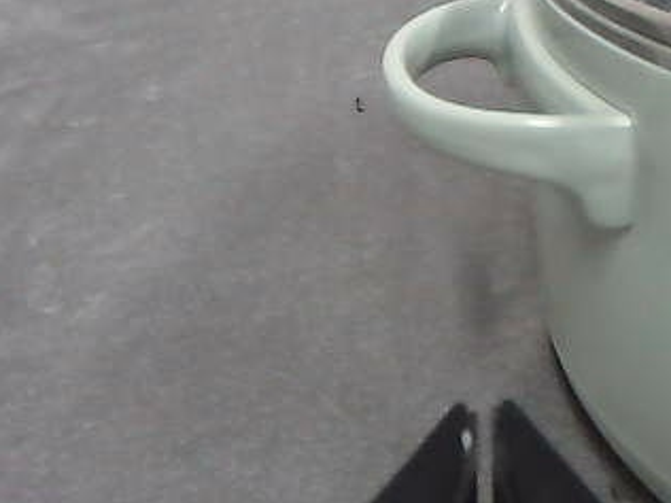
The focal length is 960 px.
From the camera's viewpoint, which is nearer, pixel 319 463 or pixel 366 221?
pixel 319 463

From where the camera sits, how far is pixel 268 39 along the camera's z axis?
0.574m

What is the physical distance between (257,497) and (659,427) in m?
0.124

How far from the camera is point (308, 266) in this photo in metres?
0.375

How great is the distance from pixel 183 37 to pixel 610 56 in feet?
1.521

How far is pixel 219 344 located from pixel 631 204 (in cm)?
19.9

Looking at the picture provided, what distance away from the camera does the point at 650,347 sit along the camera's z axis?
0.198 m

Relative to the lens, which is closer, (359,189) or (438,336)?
(438,336)

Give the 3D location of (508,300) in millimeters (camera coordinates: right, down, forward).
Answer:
(60, 17, 333)

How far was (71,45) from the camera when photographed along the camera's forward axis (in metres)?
0.624

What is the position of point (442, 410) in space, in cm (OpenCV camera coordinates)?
(3.3, 4.9, 29.8)

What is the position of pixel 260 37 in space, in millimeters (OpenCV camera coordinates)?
(-44, -127, 580)

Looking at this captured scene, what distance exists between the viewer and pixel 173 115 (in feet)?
1.668

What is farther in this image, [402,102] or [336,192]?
[336,192]

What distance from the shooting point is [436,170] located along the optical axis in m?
0.412

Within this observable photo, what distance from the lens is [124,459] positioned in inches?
12.35

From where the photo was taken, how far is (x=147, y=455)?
0.312m

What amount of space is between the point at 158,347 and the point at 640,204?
0.714 ft

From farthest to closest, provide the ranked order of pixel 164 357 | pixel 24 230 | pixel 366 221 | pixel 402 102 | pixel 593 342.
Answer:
pixel 24 230
pixel 366 221
pixel 164 357
pixel 593 342
pixel 402 102

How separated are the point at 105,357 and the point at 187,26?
315 millimetres

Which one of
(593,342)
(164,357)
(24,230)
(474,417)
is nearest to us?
(593,342)

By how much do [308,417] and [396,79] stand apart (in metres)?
0.140

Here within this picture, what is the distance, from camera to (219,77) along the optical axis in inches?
21.15
